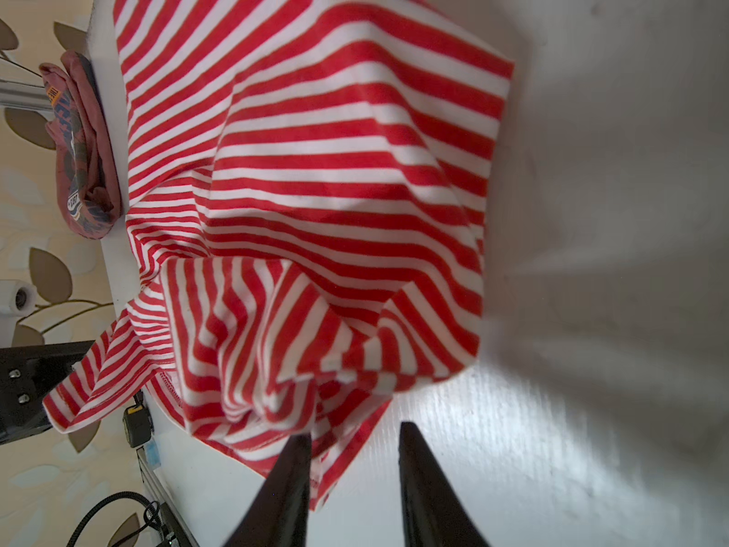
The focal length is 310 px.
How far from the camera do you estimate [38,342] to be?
58.7 cm

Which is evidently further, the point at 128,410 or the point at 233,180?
the point at 128,410

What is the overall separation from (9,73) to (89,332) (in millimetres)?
473

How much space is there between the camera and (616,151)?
74 mm

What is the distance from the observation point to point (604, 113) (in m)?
0.07

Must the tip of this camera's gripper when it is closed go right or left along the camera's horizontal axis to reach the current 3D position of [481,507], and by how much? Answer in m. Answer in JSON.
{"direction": "right", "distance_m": 0.048}

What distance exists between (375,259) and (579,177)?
61 mm

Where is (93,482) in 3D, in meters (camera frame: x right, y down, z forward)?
(-0.591, 0.425, 0.651)

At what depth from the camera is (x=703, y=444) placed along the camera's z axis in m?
0.07

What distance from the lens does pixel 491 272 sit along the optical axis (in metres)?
0.10

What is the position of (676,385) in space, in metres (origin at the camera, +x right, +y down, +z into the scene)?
(0.075, 0.025, 0.076)

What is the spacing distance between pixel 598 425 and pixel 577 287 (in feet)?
0.12

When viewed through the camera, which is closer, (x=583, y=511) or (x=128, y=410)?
(x=583, y=511)

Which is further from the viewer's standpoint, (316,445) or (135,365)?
(135,365)

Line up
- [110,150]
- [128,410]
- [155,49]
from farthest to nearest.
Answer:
1. [128,410]
2. [110,150]
3. [155,49]

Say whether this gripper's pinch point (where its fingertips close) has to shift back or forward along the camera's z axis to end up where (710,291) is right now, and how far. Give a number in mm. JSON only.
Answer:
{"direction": "back", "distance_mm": 26}

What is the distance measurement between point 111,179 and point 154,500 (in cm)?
59.9

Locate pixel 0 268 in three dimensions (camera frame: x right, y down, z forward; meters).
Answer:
(-0.688, -0.009, 0.551)

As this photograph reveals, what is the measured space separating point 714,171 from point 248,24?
150mm

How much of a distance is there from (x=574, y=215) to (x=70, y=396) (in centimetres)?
35.3

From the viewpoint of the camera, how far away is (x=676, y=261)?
0.07 metres

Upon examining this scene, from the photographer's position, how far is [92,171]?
0.41m

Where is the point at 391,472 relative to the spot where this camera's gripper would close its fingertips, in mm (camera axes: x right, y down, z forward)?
(17, 40, 53)

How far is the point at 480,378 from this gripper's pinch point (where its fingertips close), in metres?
0.05

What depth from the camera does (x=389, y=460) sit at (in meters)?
0.15

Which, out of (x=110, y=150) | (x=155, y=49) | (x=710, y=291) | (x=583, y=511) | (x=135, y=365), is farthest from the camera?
(x=110, y=150)

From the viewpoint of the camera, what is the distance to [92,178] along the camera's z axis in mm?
409
